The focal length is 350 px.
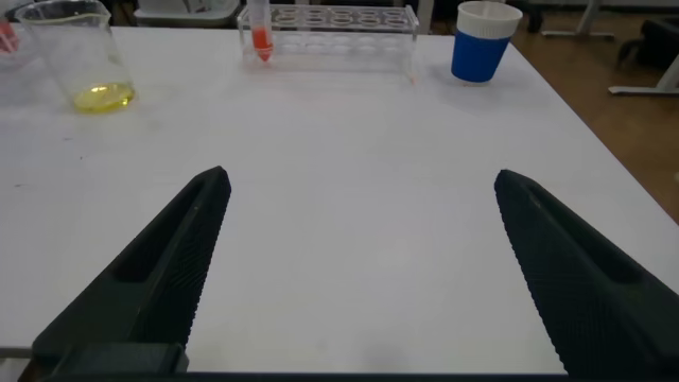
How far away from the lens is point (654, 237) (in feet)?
0.970

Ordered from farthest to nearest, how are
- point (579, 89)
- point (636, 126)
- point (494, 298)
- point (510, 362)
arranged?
point (579, 89) → point (636, 126) → point (494, 298) → point (510, 362)

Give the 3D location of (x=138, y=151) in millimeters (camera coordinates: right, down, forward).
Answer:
(-212, -47, 366)

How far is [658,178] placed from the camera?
4.801 ft

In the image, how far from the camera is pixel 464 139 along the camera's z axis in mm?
394

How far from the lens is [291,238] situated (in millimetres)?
288

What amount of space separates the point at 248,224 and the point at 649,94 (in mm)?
2601

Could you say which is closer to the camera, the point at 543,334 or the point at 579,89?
the point at 543,334

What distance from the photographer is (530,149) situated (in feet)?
1.253

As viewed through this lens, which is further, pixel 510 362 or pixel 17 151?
pixel 17 151

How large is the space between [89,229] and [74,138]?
154mm

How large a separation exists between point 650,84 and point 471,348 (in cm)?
275.2

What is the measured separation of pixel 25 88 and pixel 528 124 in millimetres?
655

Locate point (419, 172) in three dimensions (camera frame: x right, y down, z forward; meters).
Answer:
(0.085, -0.023, 0.351)

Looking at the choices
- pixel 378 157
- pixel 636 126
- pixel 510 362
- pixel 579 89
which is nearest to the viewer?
pixel 510 362

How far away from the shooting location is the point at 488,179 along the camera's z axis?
13.57 inches

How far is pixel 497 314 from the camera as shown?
0.800ft

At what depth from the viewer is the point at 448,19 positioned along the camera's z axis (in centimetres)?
292.3

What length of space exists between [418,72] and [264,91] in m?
0.229

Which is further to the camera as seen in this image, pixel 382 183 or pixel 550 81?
pixel 550 81

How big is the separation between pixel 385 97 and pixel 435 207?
7.99 inches

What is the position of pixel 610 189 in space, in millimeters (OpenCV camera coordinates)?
(271, -5, 337)

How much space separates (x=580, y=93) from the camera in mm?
1997
